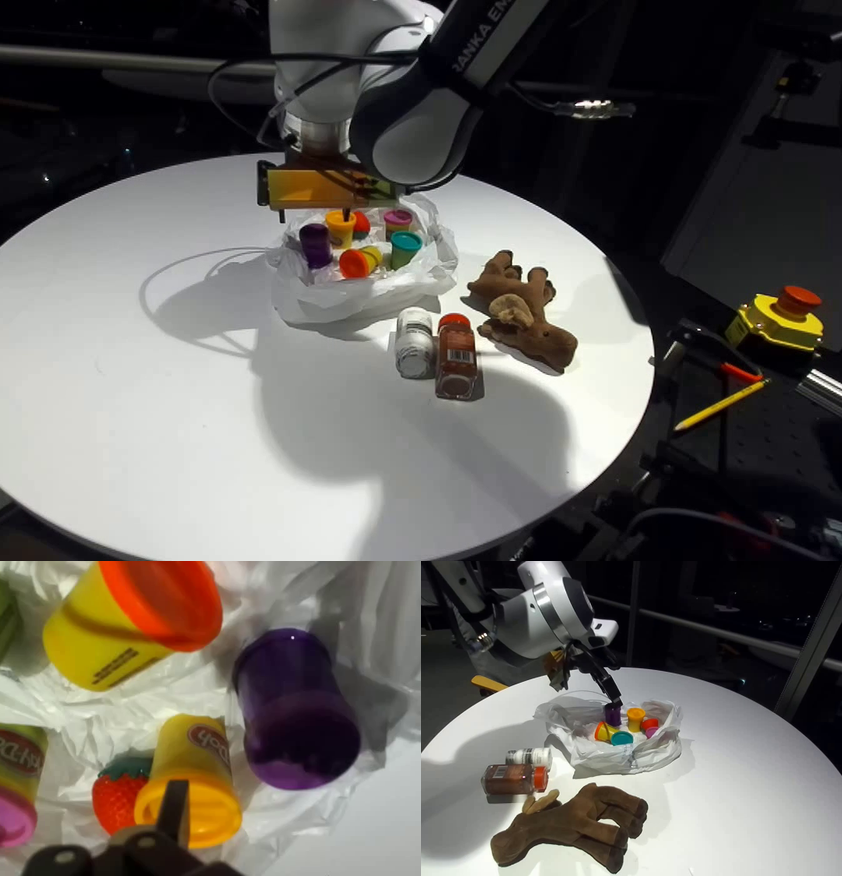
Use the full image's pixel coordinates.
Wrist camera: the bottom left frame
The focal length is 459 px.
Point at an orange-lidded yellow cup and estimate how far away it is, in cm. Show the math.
Location: (100, 631)
Opposite edges: (79, 578), (195, 650)
Size in the image = √((195 - 79)² + (650 - 578)²) = 137 px
Physical size ≈ 4.6 cm
Depth = focal length × physical size / size in the image = 459 × 4.6 / 137 = 15.4 cm
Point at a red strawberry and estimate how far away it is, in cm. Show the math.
Location: (116, 802)
Opposite edges: (105, 831), (129, 752)
Size in the image = √((129 - 105)² + (831 - 752)²) = 83 px
Physical size ≈ 4.2 cm
Depth = focal length × physical size / size in the image = 459 × 4.2 / 83 = 23.2 cm
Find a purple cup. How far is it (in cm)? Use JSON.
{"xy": [294, 706], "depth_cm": 16.3}
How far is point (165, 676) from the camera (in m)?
0.21
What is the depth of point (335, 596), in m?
0.18
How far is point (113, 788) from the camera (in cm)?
22.9
